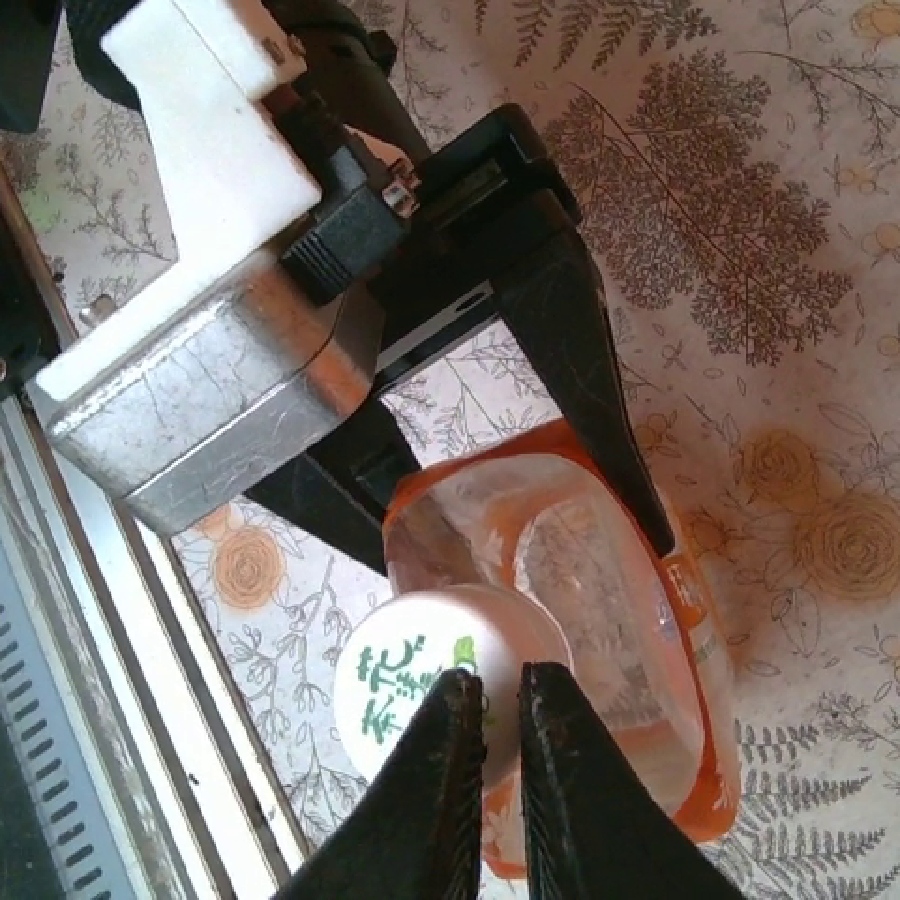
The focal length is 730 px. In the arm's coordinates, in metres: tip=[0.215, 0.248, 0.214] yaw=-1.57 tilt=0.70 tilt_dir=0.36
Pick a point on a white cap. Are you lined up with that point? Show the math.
White cap: at (411, 679)
Where the gripper would land if it went straight down: (503, 701)
Error right in the image: about -0.012 m
Error up in the image: about 0.003 m
Image right, in the arm's axes = (cos(yaw), sin(yaw)) = (cos(-1.57), sin(-1.57)) = (0.001, -1.000)
Image up, in the arm's axes = (-sin(yaw), cos(yaw)) = (1.000, 0.001)
Move = error right * image right + error up * image up = -0.012 * (0.001, -1.000) + 0.003 * (1.000, 0.001) = (0.003, 0.012) m
Goal = tip + move = (0.215, 0.248) + (0.003, 0.012) = (0.218, 0.260) m
Length of the move = sqrt(0.003^2 + 0.012^2) = 0.012 m
Lined up (within 0.02 m)? 0.012 < 0.02, so yes
